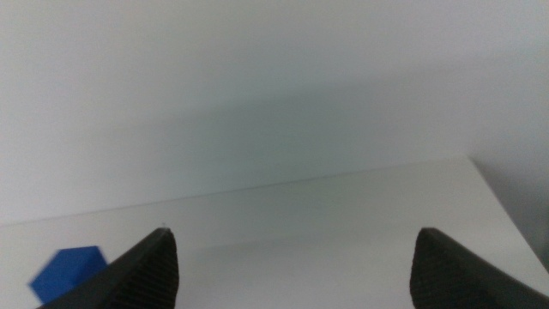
the blue cube @ (69, 274)/the spot at (325, 196) closer to camera: the blue cube @ (69, 274)
the spot at (141, 18) camera range: 584 mm
the spot at (214, 118) depth (from camera): 654 mm
distance from the spot at (141, 18) to the spot at (300, 37): 240 mm
range to the spot at (300, 37): 580 mm
the spot at (153, 22) camera range: 586 mm
3D distance between the blue cube @ (69, 274) and the spot at (214, 118): 345 mm
